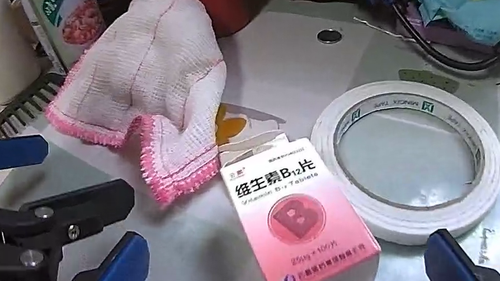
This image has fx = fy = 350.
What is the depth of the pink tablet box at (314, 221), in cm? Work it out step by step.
Actual span ≈ 3.6 cm
Opposite edges: (252, 247), (351, 206)
Span in the image = √((351 − 252)² + (247 − 206)²) = 107 px
Distance from the camera = focal length × actual span ÷ span in the image = 350 × 3.6 ÷ 107 = 11.8 cm
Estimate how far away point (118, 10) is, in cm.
32.9
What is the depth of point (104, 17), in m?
0.32
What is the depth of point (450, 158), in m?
0.17
